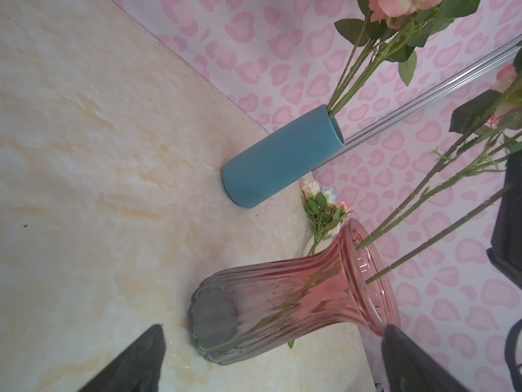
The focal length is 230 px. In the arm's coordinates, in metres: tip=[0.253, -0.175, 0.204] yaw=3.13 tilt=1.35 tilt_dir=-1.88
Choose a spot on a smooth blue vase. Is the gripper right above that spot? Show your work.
Smooth blue vase: pixel (296, 148)
Where the gripper would land: (71, 385)
Error right in the image: about 0.113 m
Error up in the image: about 0.279 m
Image right, in the arm's axes = (cos(yaw), sin(yaw)) = (cos(3.13), sin(3.13)) = (-1.000, 0.012)
Image up, in the arm's axes = (-sin(yaw), cos(yaw)) = (-0.012, -1.000)
Move = error right * image right + error up * image up = 0.113 * (-1.000, 0.012) + 0.279 * (-0.012, -1.000) = (-0.116, -0.278) m
Target = tip + move = (0.253, -0.175) + (-0.116, -0.278) = (0.137, -0.453) m
Distance to move = sqrt((-0.116)^2 + (-0.278)^2) = 0.301 m
Lined up (within 0.02 m)? 0.301 >= 0.02, so no
